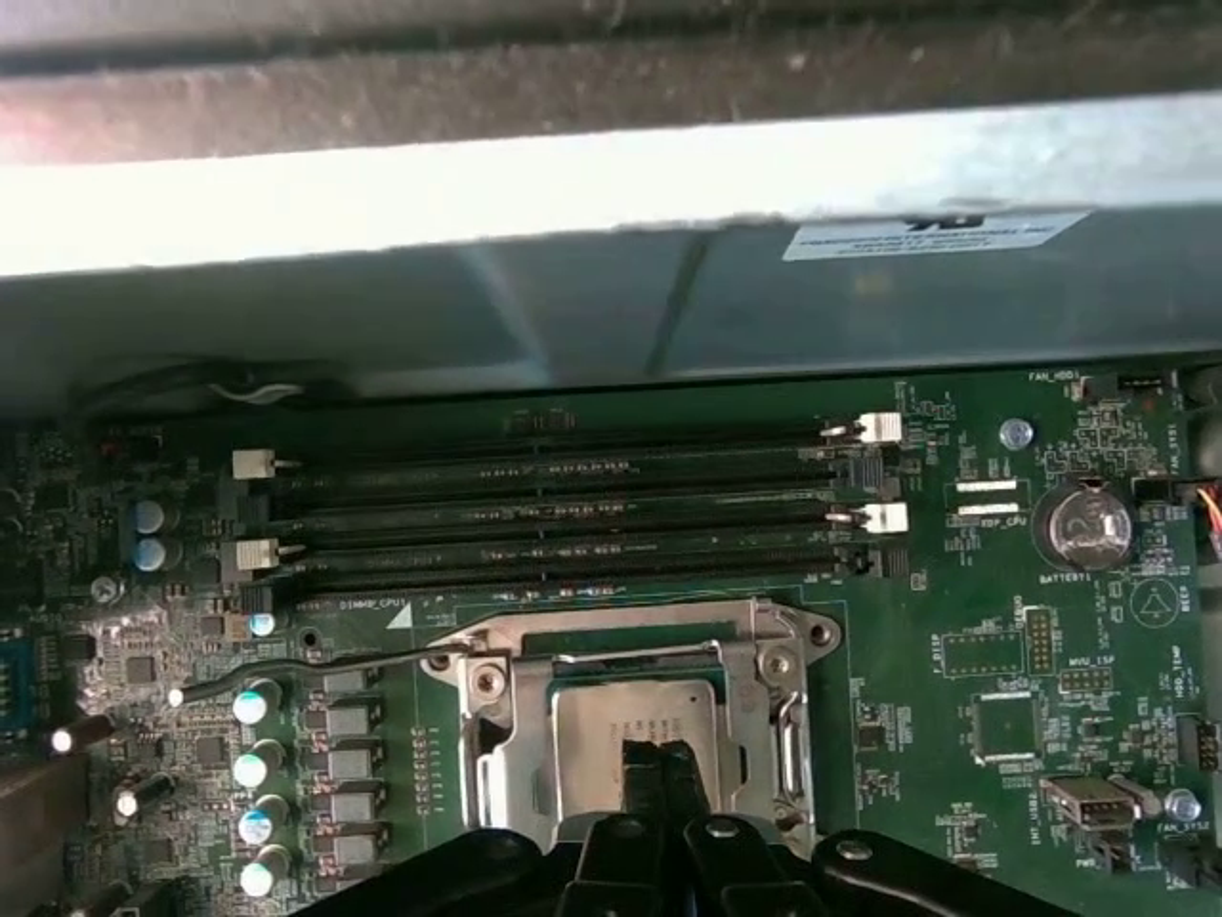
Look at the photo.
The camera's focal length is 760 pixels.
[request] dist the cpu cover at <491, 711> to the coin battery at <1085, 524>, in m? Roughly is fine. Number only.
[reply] 0.15
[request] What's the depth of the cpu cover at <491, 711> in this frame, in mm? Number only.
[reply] 183
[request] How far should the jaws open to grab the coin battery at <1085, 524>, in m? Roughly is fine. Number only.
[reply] 0.02
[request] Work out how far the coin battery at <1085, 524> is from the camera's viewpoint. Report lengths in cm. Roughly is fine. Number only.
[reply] 18
